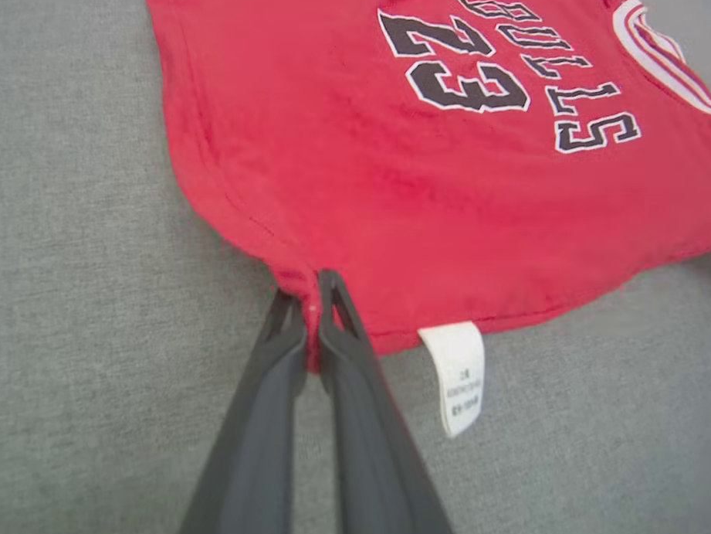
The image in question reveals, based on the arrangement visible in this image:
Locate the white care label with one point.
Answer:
(461,376)

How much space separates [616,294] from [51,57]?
1.051 ft

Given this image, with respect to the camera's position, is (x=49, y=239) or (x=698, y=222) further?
(x=698, y=222)

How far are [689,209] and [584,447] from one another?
6.37 inches

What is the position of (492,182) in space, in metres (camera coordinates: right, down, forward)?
(0.071, -0.044, 0.203)

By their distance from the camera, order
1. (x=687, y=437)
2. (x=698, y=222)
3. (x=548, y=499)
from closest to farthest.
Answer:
(x=548, y=499) < (x=687, y=437) < (x=698, y=222)

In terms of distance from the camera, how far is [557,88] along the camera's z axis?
25.8cm

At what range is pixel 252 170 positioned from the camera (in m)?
0.167

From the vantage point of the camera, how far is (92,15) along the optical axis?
7.62 inches

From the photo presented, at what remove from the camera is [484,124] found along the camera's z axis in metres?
0.220

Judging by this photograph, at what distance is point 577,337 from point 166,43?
256 mm

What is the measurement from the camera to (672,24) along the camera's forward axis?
0.363 metres

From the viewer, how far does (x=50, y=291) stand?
0.442 ft

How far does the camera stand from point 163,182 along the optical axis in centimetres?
16.2

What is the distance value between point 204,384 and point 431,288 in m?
0.099

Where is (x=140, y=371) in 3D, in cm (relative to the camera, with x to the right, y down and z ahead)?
(-8.0, 3.9, 13.4)

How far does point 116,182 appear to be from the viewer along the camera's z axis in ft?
0.513

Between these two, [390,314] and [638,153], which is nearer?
[390,314]
